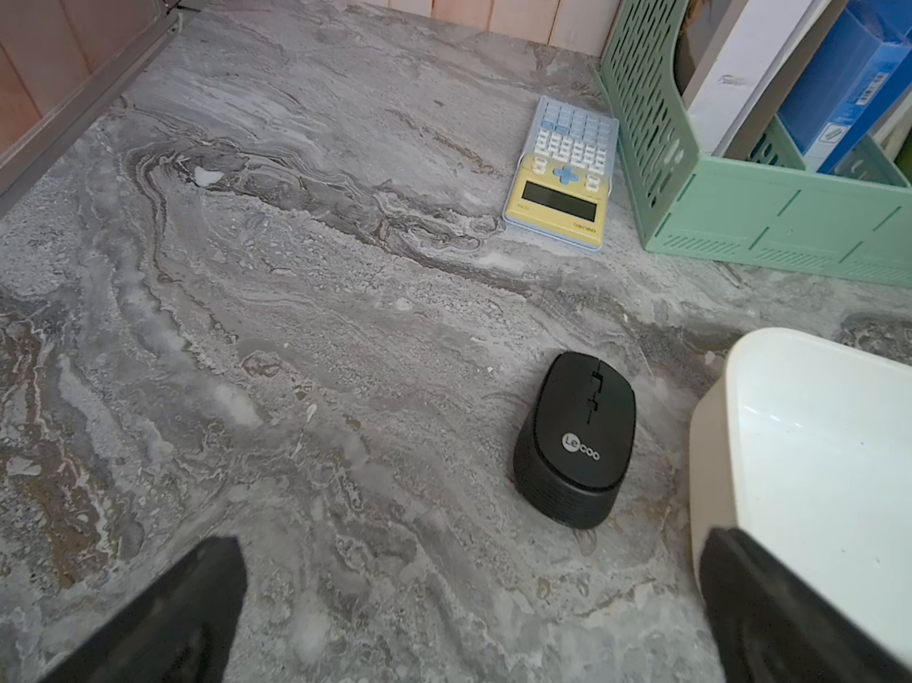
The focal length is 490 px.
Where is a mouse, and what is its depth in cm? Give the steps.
Pixel: (574, 445)
Edge pixels: (546, 515), (610, 366)
Apparent size = √((610 - 546)² + (515 - 366)²) = 162 px
Physical size ≈ 8.7 cm
Depth = focal length × physical size / apparent size = 490 × 8.7 / 162 = 26.3 cm
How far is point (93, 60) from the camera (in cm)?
46.3
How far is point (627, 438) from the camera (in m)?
0.260
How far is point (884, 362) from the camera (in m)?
0.275
